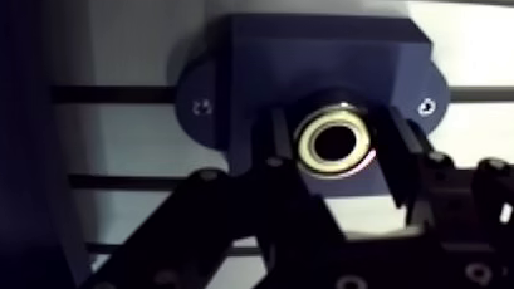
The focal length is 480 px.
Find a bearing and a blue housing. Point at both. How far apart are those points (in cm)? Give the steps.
Bearing: at (334, 145), depth ≈ 17.9 cm
Blue housing: at (324, 52), depth ≈ 16.9 cm
Gap in the image plane ≈ 3.5 cm
Depth gap = 17.9 - 16.9 = 1.0 cm
Total distance = √(gap in the image plane² + depth gap²) = √(3.5² + 1.0²) = 3.6 cm
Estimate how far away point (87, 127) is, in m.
0.209
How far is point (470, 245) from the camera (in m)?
0.090
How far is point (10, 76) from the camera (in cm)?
18.6
